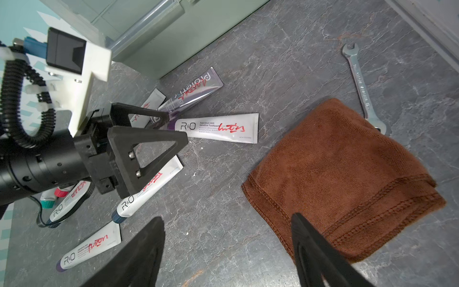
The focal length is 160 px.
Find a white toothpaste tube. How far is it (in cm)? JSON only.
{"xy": [131, 203], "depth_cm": 31.2}
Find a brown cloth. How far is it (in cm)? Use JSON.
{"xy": [338, 173], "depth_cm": 20.4}
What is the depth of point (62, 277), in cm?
38.2
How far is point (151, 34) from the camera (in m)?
0.28
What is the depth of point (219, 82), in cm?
32.8
